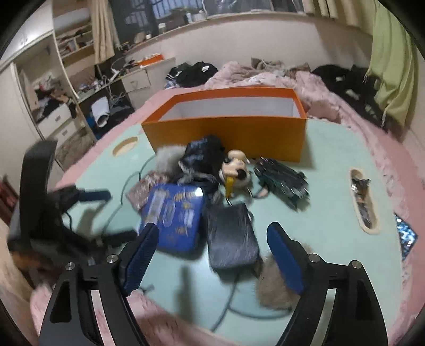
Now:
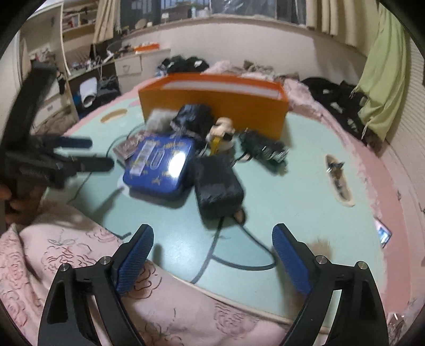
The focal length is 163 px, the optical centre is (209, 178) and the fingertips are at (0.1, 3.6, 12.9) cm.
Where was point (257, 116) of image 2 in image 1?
[273, 139]
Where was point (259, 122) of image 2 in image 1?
[275, 145]
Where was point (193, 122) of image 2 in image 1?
[203, 161]
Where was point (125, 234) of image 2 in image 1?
[147, 286]
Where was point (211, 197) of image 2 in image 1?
[223, 262]
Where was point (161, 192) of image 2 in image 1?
[178, 250]
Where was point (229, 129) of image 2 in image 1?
[242, 166]
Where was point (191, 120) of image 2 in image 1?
[200, 159]
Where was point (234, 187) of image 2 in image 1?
[247, 245]
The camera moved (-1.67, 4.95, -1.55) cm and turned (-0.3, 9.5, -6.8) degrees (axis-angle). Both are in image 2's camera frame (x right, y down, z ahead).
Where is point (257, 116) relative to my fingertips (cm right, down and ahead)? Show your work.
Same point in image 1: (273, 139)
Lens distortion: too large to triangulate
Depth by eye: about 23.2 cm
Right of the camera: about 7.5 cm
Down from the camera: about -9.6 cm
From the fingertips = (right, down, depth) - fingertips = (7.5, -9.6, 23.2) - (0.1, 3.6, 12.9) = (7.4, -13.2, 10.3) cm
Would the fingertips close on that exact spot? no
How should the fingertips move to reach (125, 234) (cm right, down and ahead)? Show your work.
Same point in image 1: (147, 286)
Lens distortion: too large to triangulate
Depth by eye: about 14.1 cm
Right of the camera: about -8.3 cm
Down from the camera: about 5.5 cm
From the fingertips = (right, down, depth) - fingertips = (-8.3, 5.5, 14.1) - (0.1, 3.6, 12.9) = (-8.4, 1.9, 1.2) cm
Would the fingertips close on that exact spot? no
